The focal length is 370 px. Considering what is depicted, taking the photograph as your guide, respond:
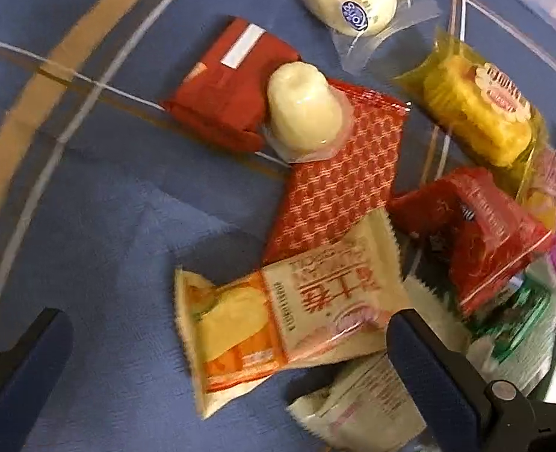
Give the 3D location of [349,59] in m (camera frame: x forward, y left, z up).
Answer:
(0.195, -0.043, 0.094)

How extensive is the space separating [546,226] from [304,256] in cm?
13.6

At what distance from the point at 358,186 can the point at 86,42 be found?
18.2 centimetres

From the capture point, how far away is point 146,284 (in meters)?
0.166

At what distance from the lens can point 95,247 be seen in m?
0.164

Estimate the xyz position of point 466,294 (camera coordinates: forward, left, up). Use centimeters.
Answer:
(14.7, -8.4, -3.1)

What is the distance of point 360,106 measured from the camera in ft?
0.630

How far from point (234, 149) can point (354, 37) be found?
97 mm

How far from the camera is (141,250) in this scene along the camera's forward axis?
16.9 centimetres

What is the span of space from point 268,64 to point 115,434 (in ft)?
0.664

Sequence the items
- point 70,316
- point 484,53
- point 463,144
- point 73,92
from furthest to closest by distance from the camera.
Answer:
point 484,53 > point 463,144 > point 73,92 > point 70,316

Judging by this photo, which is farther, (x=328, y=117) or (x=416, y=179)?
(x=416, y=179)

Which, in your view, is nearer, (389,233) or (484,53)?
(389,233)

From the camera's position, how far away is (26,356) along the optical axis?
0.070 metres

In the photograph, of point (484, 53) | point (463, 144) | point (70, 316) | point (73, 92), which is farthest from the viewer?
point (484, 53)

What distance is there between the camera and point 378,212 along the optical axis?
6.38 inches

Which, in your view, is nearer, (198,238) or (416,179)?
(198,238)

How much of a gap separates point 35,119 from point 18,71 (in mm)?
42

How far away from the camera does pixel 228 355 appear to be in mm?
135

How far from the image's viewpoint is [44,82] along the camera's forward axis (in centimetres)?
17.4

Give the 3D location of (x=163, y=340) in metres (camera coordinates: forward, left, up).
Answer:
(0.163, 0.053, -0.055)

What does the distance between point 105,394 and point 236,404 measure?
0.211 ft

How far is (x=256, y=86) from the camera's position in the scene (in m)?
0.170
